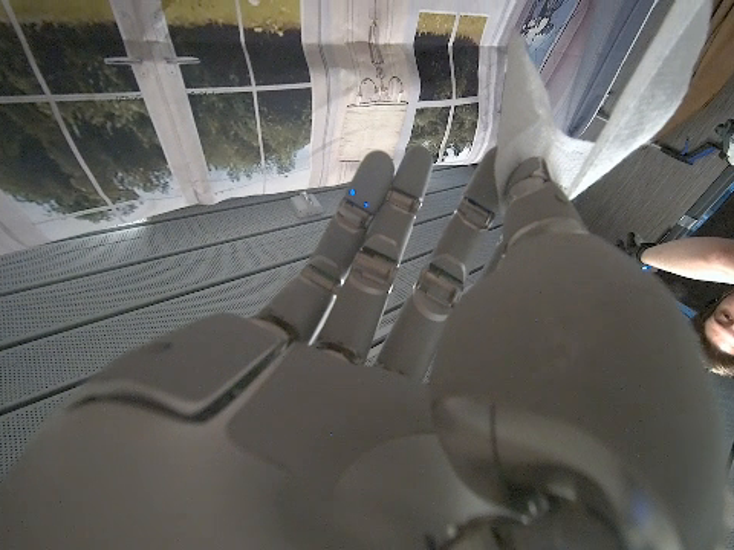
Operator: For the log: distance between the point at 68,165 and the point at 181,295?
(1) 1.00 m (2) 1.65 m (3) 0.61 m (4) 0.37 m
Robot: (1)
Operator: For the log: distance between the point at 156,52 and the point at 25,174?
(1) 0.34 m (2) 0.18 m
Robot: (2)
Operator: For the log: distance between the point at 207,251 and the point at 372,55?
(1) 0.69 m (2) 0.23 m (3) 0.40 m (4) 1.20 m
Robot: (4)
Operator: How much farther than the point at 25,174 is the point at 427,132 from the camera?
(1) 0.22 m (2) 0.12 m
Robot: (1)
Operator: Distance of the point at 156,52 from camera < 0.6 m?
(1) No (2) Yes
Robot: (2)
